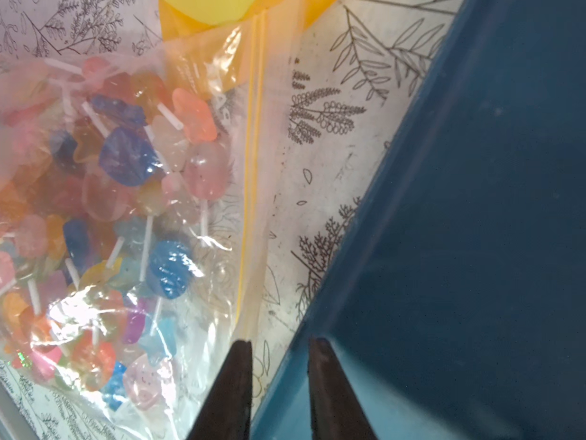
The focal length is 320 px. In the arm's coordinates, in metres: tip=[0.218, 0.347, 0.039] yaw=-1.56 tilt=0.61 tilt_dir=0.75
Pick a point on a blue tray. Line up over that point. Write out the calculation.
Blue tray: pixel (525, 306)
Where the gripper would land: (309, 324)
Offset right in the image ~ 0.064 m
Offset up in the image ~ 0.018 m
Image right, in the arm's axes = (cos(yaw), sin(yaw)) = (cos(-1.56), sin(-1.56)) = (0.011, -1.000)
Image up, in the arm's axes = (-sin(yaw), cos(yaw)) = (1.000, 0.011)
Move = offset right * image right + offset up * image up = 0.064 * (0.011, -1.000) + 0.018 * (1.000, 0.011) = (0.019, -0.064) m
Goal = tip + move = (0.218, 0.347) + (0.019, -0.064) = (0.237, 0.283) m
Distance to move = sqrt(0.019**2 + (-0.064)**2) = 0.067 m
Already lined up (within 0.02 m)? 0.067 >= 0.02, so no
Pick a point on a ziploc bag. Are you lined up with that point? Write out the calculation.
Ziploc bag: pixel (120, 170)
Where the gripper would land: (309, 324)
Offset right in the image ~ -0.079 m
Offset up in the image ~ 0.053 m
Image right, in the arm's axes = (cos(yaw), sin(yaw)) = (cos(-1.56), sin(-1.56)) = (0.011, -1.000)
Image up, in the arm's axes = (-sin(yaw), cos(yaw)) = (1.000, 0.011)
Move = offset right * image right + offset up * image up = -0.079 * (0.011, -1.000) + 0.053 * (1.000, 0.011) = (0.052, 0.080) m
Goal = tip + move = (0.218, 0.347) + (0.052, 0.080) = (0.270, 0.427) m
Distance to move = sqrt(0.052**2 + 0.080**2) = 0.095 m
Lined up (within 0.02 m)? 0.095 >= 0.02, so no
